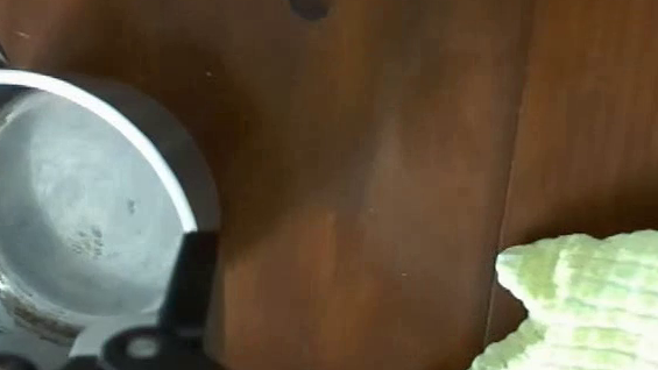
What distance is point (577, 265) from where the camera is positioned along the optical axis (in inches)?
13.64

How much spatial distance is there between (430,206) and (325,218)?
0.049 meters

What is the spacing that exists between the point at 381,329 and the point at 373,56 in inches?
5.19

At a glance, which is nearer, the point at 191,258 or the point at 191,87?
the point at 191,258

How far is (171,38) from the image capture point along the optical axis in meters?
0.391

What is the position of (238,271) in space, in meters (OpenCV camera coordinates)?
(-0.045, 0.042, 0.417)

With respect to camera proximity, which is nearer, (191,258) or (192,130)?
(191,258)

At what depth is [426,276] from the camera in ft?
1.326

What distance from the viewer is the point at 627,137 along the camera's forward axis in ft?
1.233

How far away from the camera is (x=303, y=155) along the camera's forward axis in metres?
0.397

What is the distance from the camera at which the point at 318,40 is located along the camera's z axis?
0.382 m

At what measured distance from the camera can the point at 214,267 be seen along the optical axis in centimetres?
14.3

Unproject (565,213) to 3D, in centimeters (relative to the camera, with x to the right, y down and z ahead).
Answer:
(10.6, 1.3, 38.8)

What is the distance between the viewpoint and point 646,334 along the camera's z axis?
33.1 cm

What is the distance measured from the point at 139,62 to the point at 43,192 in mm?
82

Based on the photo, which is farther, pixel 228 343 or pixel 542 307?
pixel 228 343

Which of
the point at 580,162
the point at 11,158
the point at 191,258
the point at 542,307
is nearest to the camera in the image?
the point at 191,258

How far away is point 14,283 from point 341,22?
0.209 metres

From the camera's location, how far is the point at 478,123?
38.2 cm

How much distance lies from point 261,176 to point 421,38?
98mm

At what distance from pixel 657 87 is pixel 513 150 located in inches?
2.57

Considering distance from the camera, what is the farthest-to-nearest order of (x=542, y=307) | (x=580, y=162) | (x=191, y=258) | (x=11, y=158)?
(x=11, y=158) > (x=580, y=162) > (x=542, y=307) > (x=191, y=258)

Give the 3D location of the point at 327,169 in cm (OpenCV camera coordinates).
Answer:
(-0.1, -0.7, 39.7)
